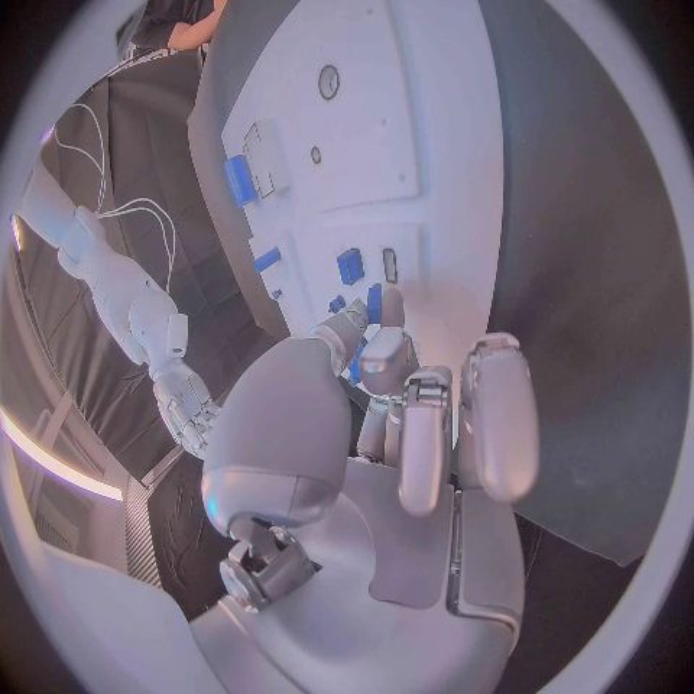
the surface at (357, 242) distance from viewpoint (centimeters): 16.4
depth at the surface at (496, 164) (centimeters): 7.0
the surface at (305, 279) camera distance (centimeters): 26.1
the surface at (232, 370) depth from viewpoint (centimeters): 122.4
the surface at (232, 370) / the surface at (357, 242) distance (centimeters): 136.7
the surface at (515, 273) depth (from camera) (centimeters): 9.5
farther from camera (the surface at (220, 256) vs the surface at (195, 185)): surface at (220, 256)
